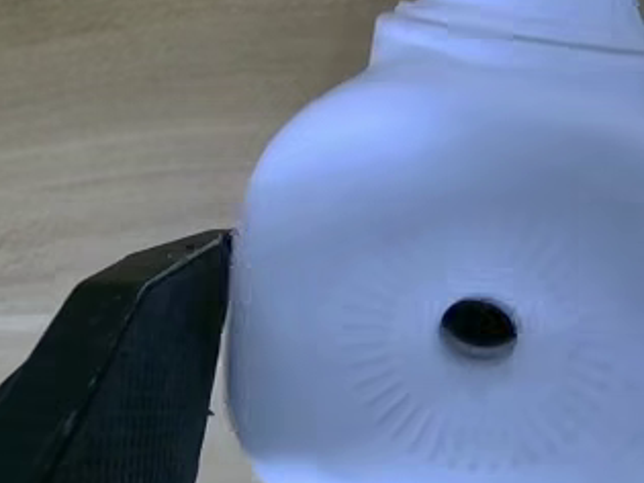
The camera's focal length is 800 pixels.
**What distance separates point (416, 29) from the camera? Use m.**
0.085 m

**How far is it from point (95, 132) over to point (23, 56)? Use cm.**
1.5 cm

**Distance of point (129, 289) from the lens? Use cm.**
8.1 cm

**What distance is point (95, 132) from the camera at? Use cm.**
12.9 cm

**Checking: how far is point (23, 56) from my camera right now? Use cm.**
12.7 cm

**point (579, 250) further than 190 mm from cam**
no

